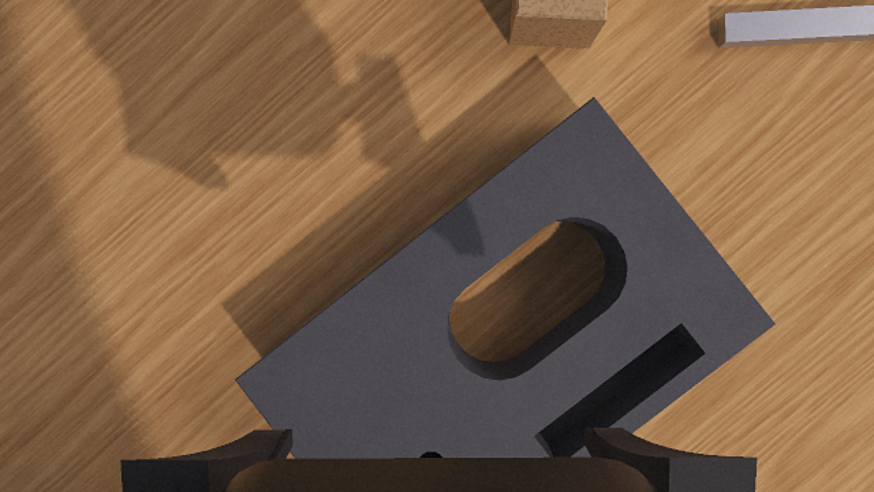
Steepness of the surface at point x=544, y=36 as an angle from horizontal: 90 deg
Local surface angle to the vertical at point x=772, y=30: 90 deg
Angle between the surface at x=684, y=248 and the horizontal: 0 deg
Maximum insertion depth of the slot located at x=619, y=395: 2 cm
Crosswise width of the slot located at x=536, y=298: 3 cm
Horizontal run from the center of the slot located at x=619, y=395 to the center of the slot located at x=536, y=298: 4 cm
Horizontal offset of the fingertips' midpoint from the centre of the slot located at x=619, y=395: 5 cm
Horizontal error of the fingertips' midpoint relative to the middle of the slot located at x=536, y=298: 4 cm
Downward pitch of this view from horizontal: 87 deg
